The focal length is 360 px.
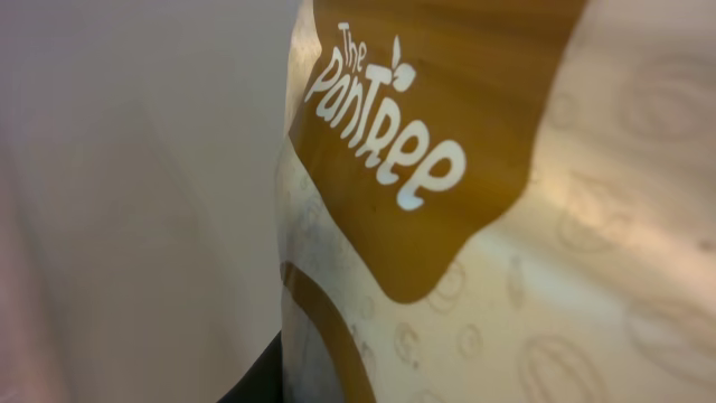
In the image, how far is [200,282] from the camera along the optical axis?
0.26 metres

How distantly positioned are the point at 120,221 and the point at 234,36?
175 millimetres

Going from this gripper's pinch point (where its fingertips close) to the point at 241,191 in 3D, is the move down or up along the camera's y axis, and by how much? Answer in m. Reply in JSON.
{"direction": "up", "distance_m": 0.041}

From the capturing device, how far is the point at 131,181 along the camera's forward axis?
287mm

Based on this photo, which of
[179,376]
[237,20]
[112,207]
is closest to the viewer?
[179,376]

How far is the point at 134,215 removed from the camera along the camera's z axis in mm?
280

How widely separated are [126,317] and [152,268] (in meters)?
0.04

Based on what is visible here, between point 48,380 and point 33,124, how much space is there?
213 mm

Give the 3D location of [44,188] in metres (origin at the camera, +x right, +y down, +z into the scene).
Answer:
(-0.256, -0.010, 0.297)

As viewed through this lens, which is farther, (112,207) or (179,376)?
(112,207)

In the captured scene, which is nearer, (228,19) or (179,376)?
(179,376)

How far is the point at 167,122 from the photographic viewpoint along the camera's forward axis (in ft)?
0.96

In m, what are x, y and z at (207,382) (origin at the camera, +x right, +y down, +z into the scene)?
(-0.099, 0.123, 0.243)

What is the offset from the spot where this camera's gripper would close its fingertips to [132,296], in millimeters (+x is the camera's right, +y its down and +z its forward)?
(-163, 36, 170)

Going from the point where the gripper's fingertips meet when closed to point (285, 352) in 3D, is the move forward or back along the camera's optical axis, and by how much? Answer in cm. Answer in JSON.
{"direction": "back", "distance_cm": 2.6}

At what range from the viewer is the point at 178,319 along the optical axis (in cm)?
25.6

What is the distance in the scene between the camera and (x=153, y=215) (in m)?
0.28

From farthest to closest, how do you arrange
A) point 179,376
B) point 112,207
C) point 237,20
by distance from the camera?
1. point 237,20
2. point 112,207
3. point 179,376

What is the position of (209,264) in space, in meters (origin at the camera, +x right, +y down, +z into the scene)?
(-0.105, 0.046, 0.262)

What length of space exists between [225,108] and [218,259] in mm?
119

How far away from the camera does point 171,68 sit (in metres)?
0.30

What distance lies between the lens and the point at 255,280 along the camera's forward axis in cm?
25.4

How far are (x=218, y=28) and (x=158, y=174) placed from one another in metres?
0.13

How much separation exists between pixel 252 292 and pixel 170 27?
24.2 cm

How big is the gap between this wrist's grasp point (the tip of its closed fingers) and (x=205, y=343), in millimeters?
197

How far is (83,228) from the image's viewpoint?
0.28 meters
